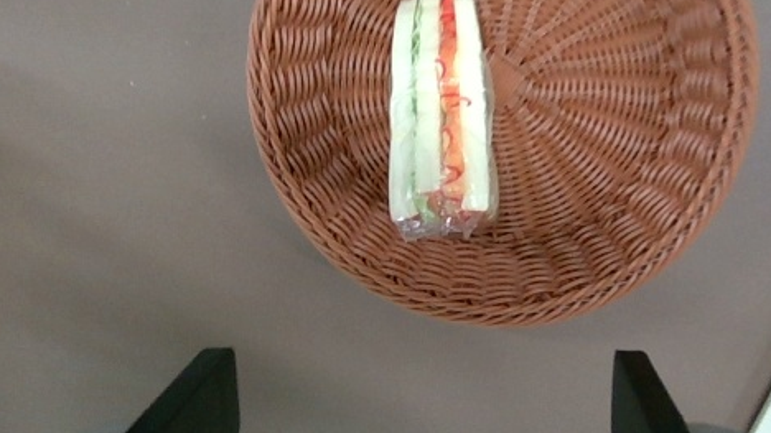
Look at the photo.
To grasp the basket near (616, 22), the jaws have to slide right.
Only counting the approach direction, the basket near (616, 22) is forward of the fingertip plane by 0.250 m.
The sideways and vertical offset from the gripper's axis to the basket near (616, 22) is 0.100 m right and 0.094 m up.
